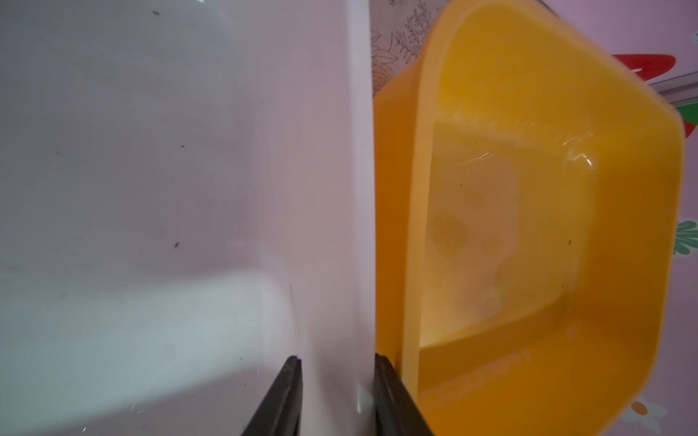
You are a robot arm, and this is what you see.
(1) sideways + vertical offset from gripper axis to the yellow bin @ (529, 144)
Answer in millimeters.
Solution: Right 167 mm and up 50 mm
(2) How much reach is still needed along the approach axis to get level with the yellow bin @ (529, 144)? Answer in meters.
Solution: Approximately 0.159 m
